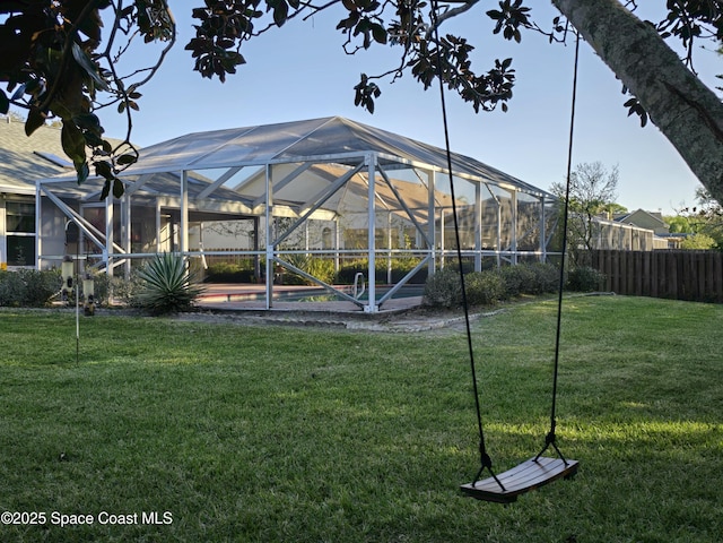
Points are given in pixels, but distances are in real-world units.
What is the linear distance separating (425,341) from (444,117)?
5.43m

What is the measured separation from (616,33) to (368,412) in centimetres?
319

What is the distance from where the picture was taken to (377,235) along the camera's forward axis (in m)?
14.4

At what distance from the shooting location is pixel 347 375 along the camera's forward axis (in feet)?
20.0

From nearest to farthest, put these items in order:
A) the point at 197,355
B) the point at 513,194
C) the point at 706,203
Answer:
1. the point at 197,355
2. the point at 513,194
3. the point at 706,203

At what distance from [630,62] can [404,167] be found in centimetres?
1049

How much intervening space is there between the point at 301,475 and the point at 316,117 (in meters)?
10.8

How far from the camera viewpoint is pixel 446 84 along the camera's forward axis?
572 centimetres

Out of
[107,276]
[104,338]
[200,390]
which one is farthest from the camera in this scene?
[107,276]

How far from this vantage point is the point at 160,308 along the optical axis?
11375 mm

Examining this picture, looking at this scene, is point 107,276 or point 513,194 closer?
point 107,276

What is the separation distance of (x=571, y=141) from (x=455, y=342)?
16.1 feet

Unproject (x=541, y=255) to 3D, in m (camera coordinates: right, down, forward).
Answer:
(4.71, -0.43, 17.42)

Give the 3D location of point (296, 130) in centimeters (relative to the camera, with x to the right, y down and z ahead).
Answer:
(-124, -269, 1277)

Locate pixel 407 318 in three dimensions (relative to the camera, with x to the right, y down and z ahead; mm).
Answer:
(714, 732, 10406)

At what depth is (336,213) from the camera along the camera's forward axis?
15.9m

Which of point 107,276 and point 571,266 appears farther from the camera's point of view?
point 571,266

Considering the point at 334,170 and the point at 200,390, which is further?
the point at 334,170

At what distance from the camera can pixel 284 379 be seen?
590 centimetres

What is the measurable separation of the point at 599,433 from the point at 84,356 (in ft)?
17.5

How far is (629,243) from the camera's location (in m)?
28.2

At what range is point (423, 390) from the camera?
545 cm

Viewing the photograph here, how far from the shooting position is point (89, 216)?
1675 centimetres
